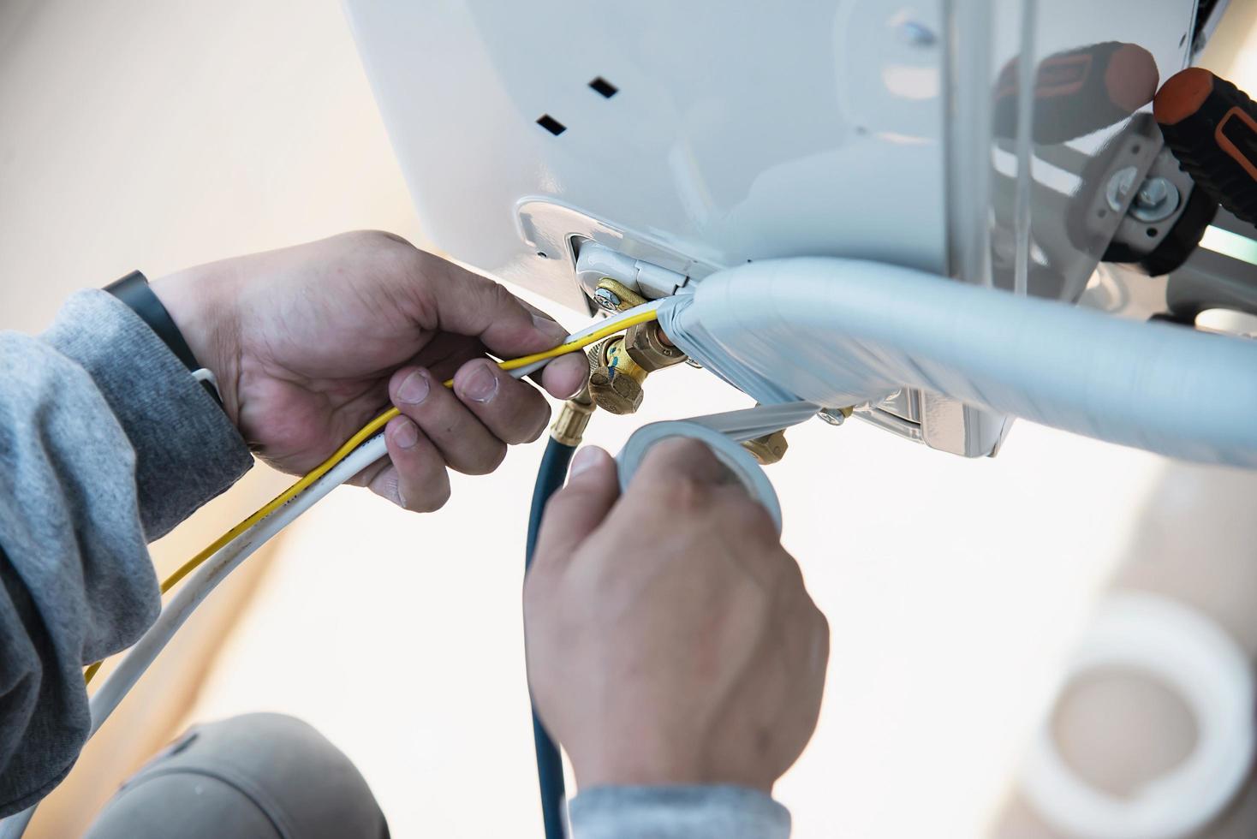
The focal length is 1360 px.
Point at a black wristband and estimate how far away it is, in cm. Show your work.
Position in the image: (157, 320)
Edges: (122, 277), (222, 403)
Size in pixels = sqrt((222 - 122)^2 + (403 - 277)^2) = 161 px
True size: about 5.6 cm
Distance = focal length * true size / size in pixels = 1360 * 5.6 / 161 = 47.3 cm
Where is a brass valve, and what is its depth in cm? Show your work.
Position in the image: (628, 365)
Edges: (595, 401), (663, 332)
Size in pixels = sqrt((663 - 595)^2 + (401 - 332)^2) = 97 px
True size: about 3.2 cm
Distance = focal length * true size / size in pixels = 1360 * 3.2 / 97 = 44.9 cm
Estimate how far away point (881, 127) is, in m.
0.336
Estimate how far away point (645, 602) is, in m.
0.321
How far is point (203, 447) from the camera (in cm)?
47.5
